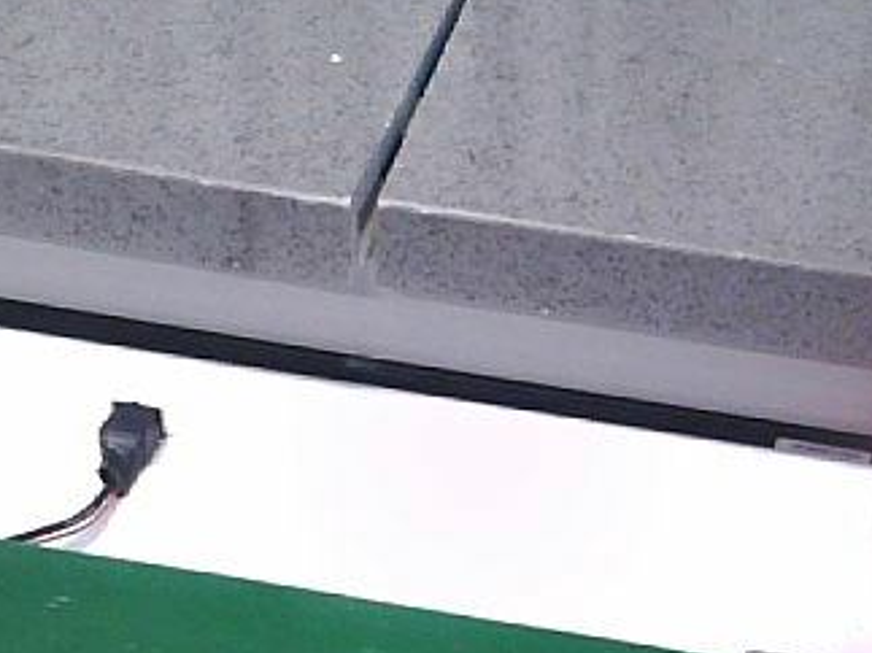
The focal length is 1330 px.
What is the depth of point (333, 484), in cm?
51.7
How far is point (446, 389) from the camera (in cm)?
56.1
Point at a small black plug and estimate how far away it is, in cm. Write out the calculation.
Pixel: (133, 433)
Opposite edges: (104, 482), (147, 408)
Span in pixels = √((147 − 104)² + (482 − 408)²) = 86 px
Real span ≈ 3.4 cm
Depth = focal length × real span ÷ span in pixels = 1330 × 3.4 ÷ 86 = 52.6 cm
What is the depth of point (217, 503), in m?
0.51
